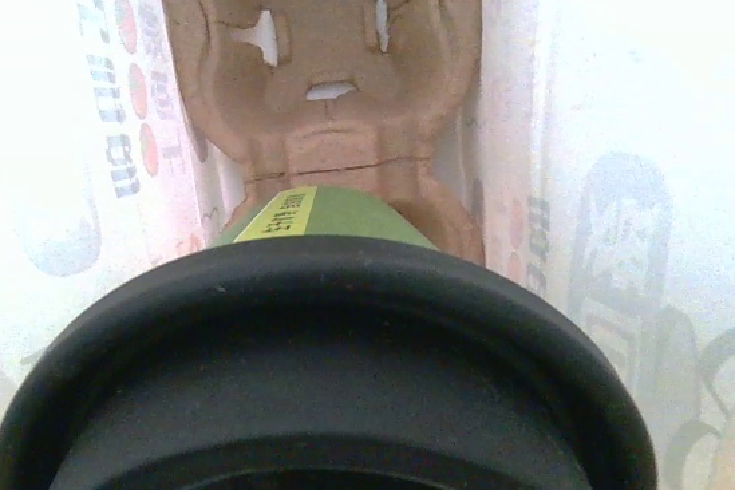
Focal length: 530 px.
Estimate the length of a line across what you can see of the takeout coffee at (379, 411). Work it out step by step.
True size ≈ 8.6 cm
Endpoints: (8, 411), (636, 411)
Apparent size = 636 − 8 = 628 px
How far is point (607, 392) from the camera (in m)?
0.072
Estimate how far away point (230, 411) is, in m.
0.063
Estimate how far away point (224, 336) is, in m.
0.073
